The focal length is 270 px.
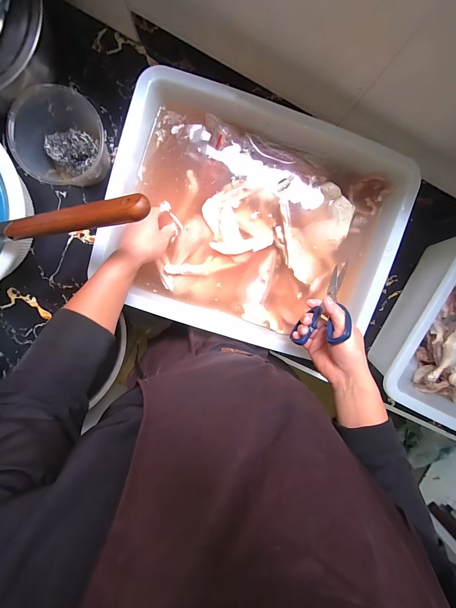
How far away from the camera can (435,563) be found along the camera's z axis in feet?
0.666

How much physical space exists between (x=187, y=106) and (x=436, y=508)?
5.400 ft

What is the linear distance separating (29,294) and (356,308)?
0.681 metres

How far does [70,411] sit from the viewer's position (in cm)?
29.9

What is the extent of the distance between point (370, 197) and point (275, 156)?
0.190m

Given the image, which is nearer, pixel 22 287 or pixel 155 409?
pixel 155 409

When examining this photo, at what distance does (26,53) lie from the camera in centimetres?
39.3

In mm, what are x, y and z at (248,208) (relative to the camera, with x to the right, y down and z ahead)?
(38, -179, 498)

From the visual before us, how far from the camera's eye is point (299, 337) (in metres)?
0.420

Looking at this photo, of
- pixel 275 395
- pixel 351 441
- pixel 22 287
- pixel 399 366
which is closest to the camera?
pixel 275 395

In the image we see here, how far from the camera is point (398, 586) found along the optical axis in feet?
0.559

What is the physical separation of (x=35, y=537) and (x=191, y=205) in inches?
18.57

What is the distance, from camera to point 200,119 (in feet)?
1.513

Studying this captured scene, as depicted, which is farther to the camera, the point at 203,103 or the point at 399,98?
the point at 399,98

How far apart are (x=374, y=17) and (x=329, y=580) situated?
77.2 cm

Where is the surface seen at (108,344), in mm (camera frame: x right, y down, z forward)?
(-168, 57, 378)

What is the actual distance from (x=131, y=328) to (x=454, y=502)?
154.4cm

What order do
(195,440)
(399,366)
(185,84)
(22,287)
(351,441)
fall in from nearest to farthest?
(195,440)
(351,441)
(185,84)
(399,366)
(22,287)

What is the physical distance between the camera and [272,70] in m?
0.454

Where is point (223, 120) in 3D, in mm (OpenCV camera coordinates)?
(-8, -313, 456)

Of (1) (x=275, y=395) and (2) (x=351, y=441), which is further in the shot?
(2) (x=351, y=441)

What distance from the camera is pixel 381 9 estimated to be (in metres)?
0.475

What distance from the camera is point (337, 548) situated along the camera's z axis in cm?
17.9
